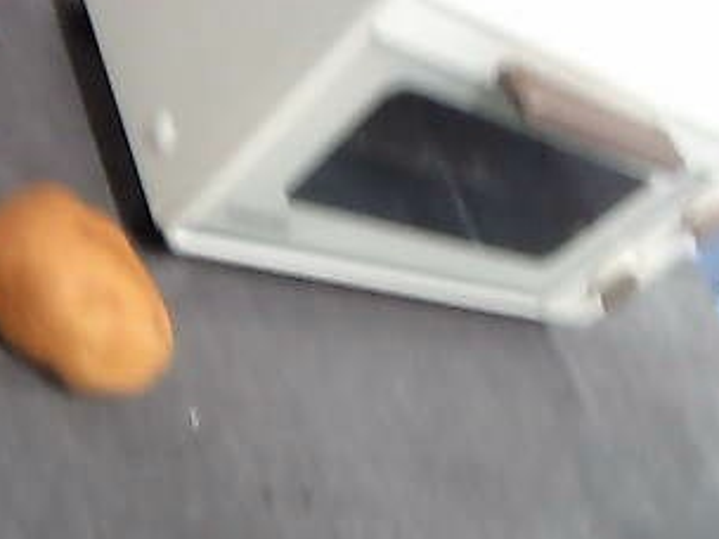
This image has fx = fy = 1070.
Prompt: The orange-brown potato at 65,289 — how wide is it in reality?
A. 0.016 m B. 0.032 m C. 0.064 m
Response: C

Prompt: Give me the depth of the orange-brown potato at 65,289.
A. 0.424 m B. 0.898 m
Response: A

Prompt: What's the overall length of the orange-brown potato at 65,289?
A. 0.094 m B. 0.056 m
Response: A

